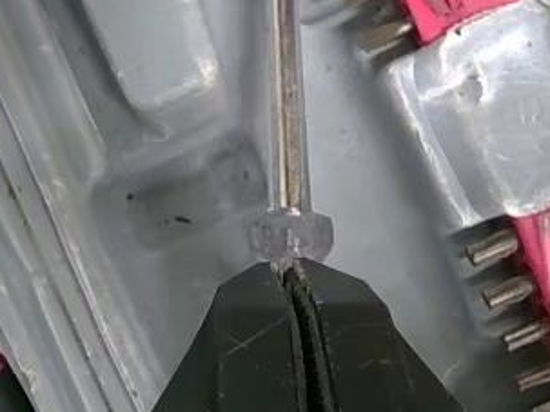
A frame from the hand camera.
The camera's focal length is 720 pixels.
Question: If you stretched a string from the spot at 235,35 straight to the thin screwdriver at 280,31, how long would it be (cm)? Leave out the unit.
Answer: 0.8

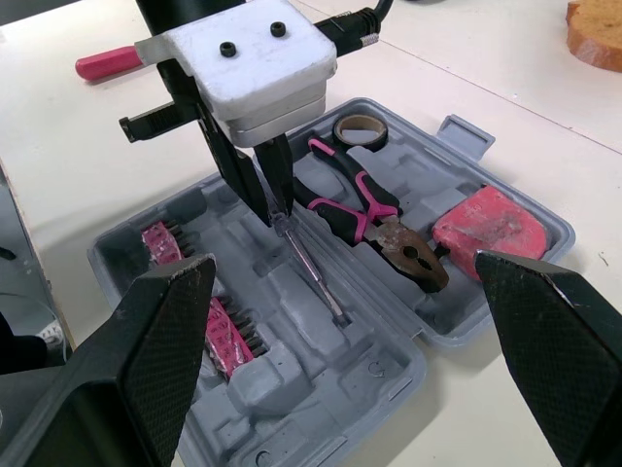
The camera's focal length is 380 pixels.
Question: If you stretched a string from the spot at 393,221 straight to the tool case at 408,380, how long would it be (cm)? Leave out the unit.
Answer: 10.1

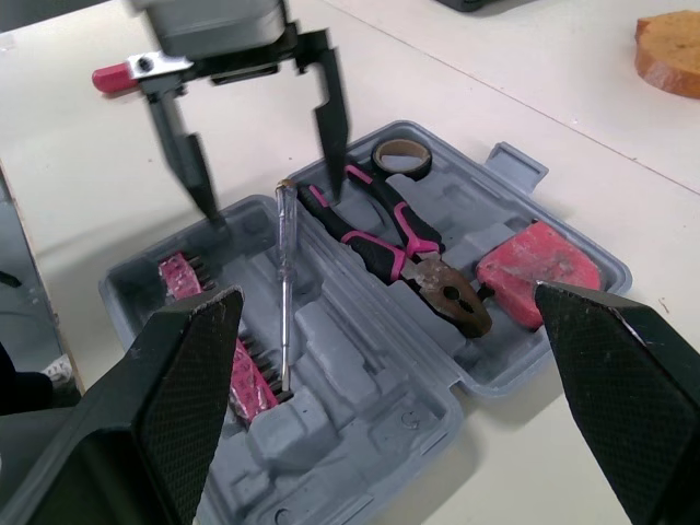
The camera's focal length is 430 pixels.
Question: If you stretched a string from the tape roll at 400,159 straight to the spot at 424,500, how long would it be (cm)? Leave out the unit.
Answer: 22.5

